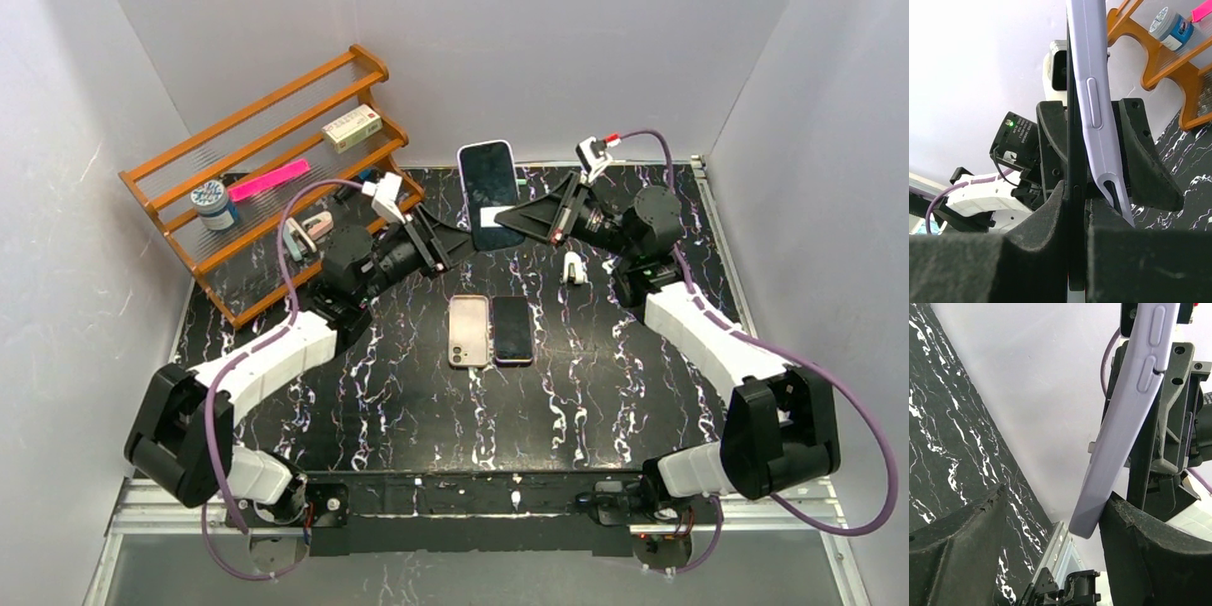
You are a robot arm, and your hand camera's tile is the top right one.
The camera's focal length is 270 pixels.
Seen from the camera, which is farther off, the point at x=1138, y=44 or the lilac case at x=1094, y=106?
Probably the point at x=1138, y=44.
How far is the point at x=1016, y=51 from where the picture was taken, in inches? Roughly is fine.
That's 28 inches.
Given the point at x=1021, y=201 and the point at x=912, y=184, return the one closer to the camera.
The closer one is the point at x=1021, y=201.
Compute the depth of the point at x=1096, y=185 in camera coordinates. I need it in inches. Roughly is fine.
About 5 inches from the camera.
